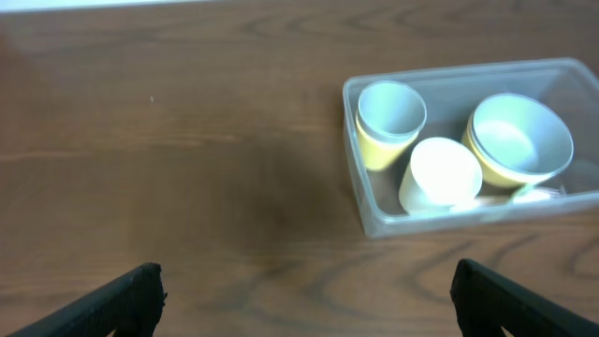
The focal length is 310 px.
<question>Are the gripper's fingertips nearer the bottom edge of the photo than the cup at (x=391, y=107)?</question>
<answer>yes</answer>
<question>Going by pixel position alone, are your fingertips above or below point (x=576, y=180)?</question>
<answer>below</answer>
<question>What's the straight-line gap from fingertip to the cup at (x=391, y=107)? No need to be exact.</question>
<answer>about 31 centimeters</answer>
